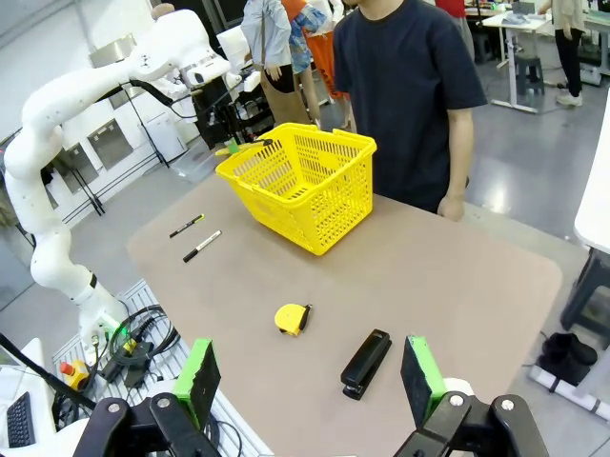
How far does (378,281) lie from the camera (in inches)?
26.74

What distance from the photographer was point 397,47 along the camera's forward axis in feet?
2.409

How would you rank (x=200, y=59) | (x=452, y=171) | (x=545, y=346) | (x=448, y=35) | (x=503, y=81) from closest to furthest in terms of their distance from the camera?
(x=200, y=59)
(x=448, y=35)
(x=452, y=171)
(x=545, y=346)
(x=503, y=81)

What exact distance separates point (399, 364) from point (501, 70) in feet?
14.912

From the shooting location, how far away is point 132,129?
13.099ft

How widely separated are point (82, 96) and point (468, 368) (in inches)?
36.71

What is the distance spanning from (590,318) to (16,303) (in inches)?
200.86

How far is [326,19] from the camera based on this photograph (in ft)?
7.537

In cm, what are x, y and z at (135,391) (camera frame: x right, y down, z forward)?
(-46.7, 43.0, 80.6)

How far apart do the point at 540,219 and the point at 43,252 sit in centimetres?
244.9

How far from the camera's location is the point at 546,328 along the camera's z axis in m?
1.327

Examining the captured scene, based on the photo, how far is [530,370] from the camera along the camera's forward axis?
1.200 meters

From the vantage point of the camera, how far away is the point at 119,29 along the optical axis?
3346 millimetres

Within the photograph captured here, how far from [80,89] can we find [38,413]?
0.947 m

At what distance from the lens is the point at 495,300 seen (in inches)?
21.95

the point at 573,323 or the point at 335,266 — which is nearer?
the point at 335,266

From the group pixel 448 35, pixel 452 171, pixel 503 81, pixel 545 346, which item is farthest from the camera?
pixel 503 81

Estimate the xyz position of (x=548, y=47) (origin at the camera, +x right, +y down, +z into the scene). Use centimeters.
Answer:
(365.1, -283.6, 368.5)

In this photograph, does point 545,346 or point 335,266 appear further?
point 545,346

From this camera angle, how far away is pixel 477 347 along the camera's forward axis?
0.507 metres

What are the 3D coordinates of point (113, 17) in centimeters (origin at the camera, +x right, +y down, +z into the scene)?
(-239.1, -272.9, 321.9)

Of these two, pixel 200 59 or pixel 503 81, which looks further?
pixel 503 81

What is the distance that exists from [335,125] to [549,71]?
9.312ft
